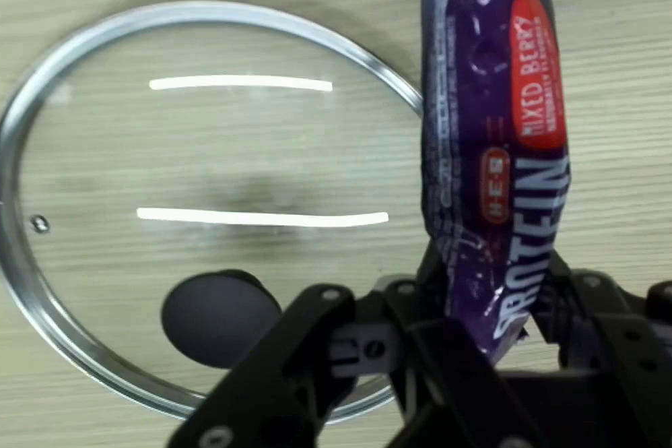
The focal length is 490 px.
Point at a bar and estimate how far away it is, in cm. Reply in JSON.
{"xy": [489, 128], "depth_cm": 11.8}
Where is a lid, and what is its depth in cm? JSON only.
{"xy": [213, 148], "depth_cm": 27.1}
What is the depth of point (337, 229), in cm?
29.7
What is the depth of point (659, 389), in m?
0.08
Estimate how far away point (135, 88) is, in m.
0.26
